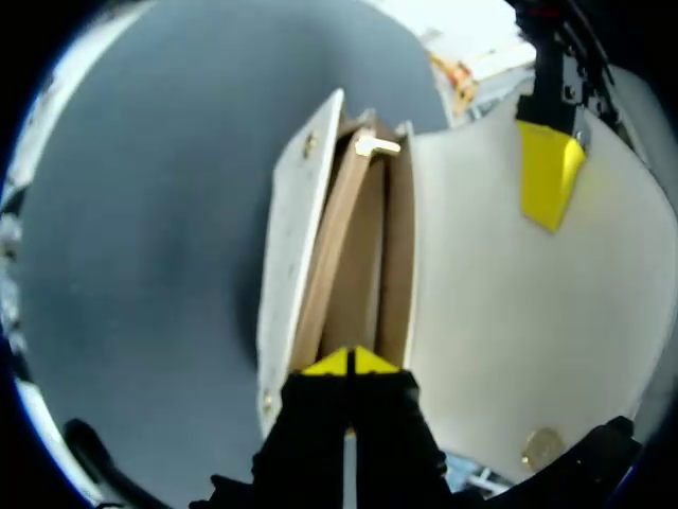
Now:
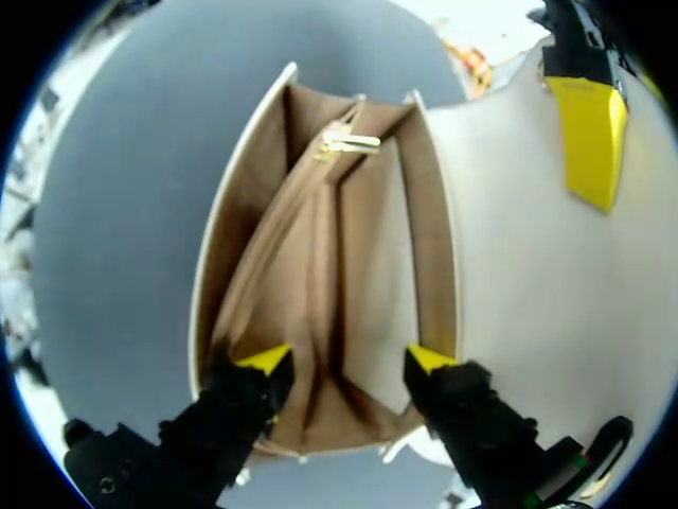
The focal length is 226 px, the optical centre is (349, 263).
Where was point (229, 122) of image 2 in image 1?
[223, 124]
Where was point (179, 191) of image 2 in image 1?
[172, 186]
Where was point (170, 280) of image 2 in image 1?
[159, 270]
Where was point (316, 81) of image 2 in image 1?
[305, 86]
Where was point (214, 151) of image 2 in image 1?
[207, 151]
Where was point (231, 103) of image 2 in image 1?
[226, 106]
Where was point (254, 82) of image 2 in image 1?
[249, 87]
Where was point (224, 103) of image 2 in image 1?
[219, 105]
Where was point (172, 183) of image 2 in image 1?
[166, 178]
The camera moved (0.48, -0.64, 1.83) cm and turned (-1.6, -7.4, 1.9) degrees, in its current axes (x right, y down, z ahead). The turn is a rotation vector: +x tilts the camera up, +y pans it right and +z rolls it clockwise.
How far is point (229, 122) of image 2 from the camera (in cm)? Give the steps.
Same point in image 1: (223, 124)
Lens distortion: too large to triangulate
Depth by eye ~ 15.3 cm
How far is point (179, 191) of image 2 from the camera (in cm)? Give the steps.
Same point in image 1: (172, 186)
Lens distortion: too large to triangulate
Depth by eye ~ 13.7 cm
